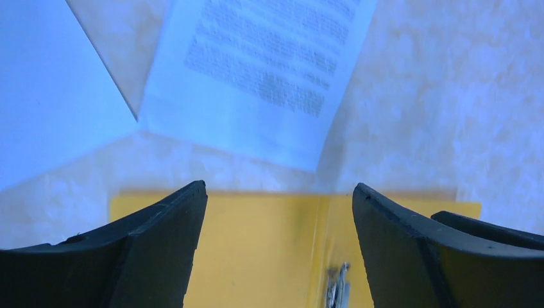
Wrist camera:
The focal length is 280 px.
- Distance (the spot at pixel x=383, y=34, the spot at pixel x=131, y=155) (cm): 32.7
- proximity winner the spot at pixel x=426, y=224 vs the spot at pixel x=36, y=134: spot at pixel x=426, y=224
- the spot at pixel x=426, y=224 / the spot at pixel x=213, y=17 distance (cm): 27.8
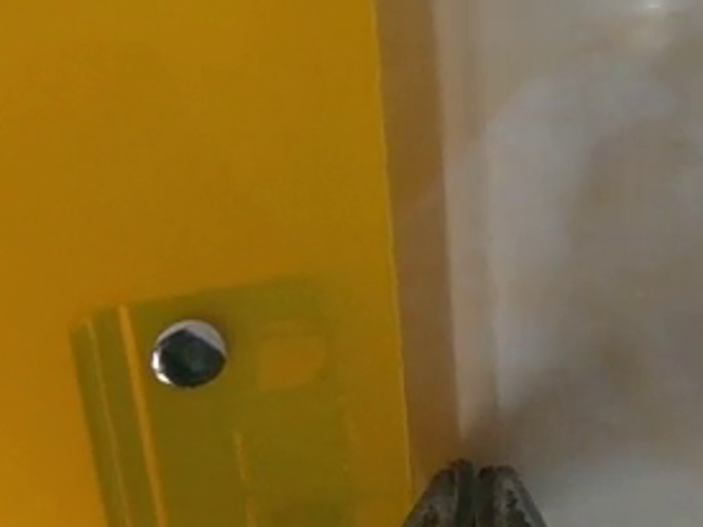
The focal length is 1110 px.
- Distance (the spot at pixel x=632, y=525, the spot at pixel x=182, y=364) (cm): 6.5
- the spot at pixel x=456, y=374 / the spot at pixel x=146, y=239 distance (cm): 4.5
